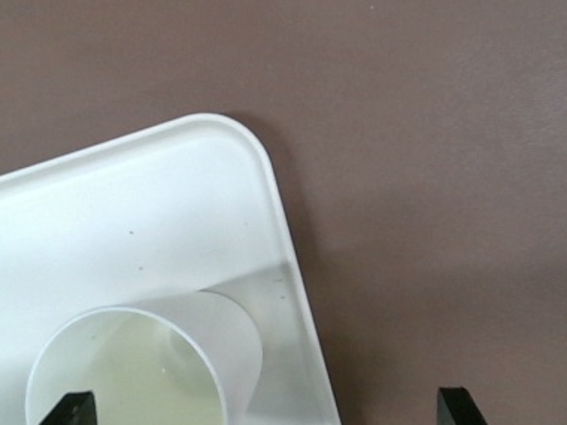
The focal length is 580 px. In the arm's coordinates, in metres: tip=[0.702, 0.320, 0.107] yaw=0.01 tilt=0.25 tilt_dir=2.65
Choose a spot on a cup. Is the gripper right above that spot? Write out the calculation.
Cup: at (170, 366)
Spot straight below the gripper: (330, 317)
Offset right in the picture: about -0.079 m
Offset up in the picture: about -0.026 m
Picture right, in the arm's axes = (cos(yaw), sin(yaw)) = (cos(0.01), sin(0.01)) = (1.000, 0.010)
Picture up, in the arm's axes = (-sin(yaw), cos(yaw)) = (-0.010, 1.000)
Move = offset right * picture right + offset up * picture up = -0.079 * (1.000, 0.010) + (-0.026) * (-0.010, 1.000) = (-0.079, -0.027) m
Target = tip + move = (0.702, 0.320) + (-0.079, -0.027) = (0.623, 0.293) m
Length of the move = sqrt((-0.079)^2 + (-0.027)^2) = 0.083 m
Lined up (within 0.02 m)? 0.083 >= 0.02, so no
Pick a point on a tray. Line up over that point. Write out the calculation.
Tray: at (163, 209)
Spot straight below the gripper: (330, 317)
Offset right in the picture: about -0.081 m
Offset up in the picture: about 0.051 m
Picture right, in the arm's axes = (cos(yaw), sin(yaw)) = (cos(0.01), sin(0.01)) = (1.000, 0.010)
Picture up, in the arm's axes = (-sin(yaw), cos(yaw)) = (-0.010, 1.000)
Move = offset right * picture right + offset up * picture up = -0.081 * (1.000, 0.010) + 0.051 * (-0.010, 1.000) = (-0.082, 0.050) m
Target = tip + move = (0.702, 0.320) + (-0.082, 0.050) = (0.620, 0.370) m
Length of the move = sqrt((-0.082)^2 + 0.050^2) = 0.096 m
Lined up to begin with (within 0.02 m)? 0.096 >= 0.02, so no
